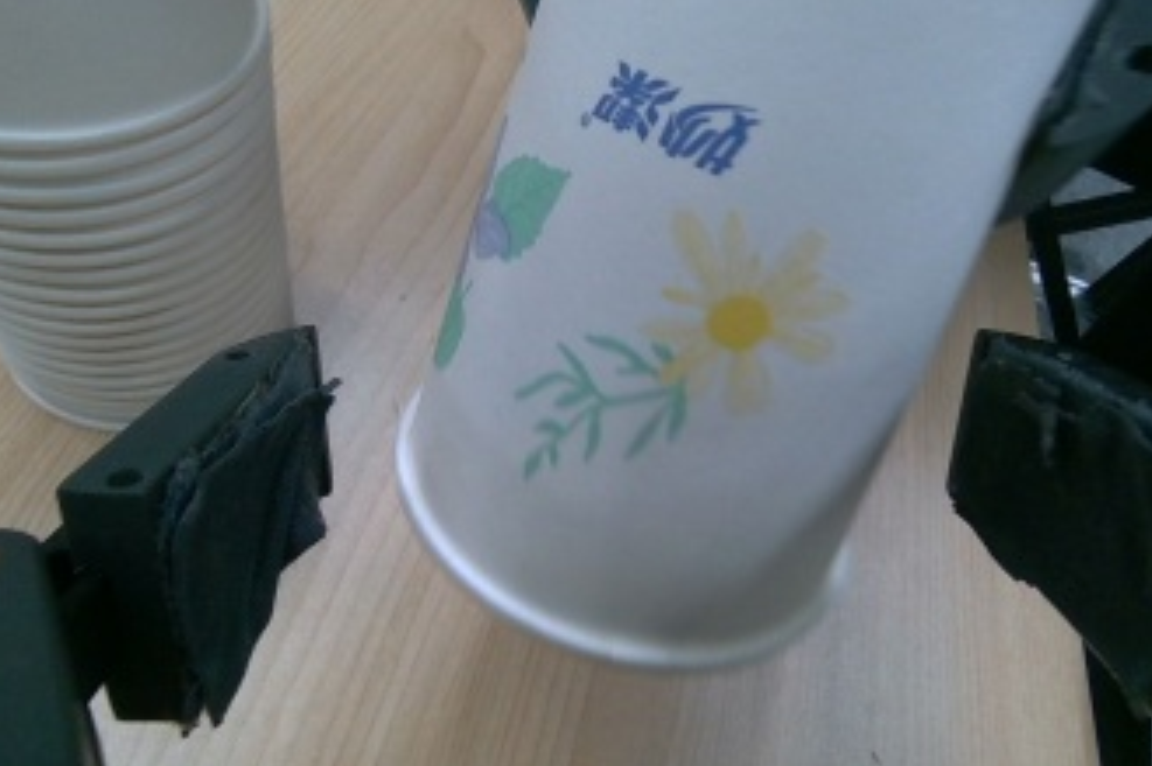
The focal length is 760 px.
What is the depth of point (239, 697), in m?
0.164
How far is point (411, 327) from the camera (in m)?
0.228
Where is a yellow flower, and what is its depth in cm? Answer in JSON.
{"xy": [758, 306], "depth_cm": 7.8}
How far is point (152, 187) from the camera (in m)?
0.134
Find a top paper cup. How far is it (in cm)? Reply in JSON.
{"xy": [26, 36], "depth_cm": 10.7}
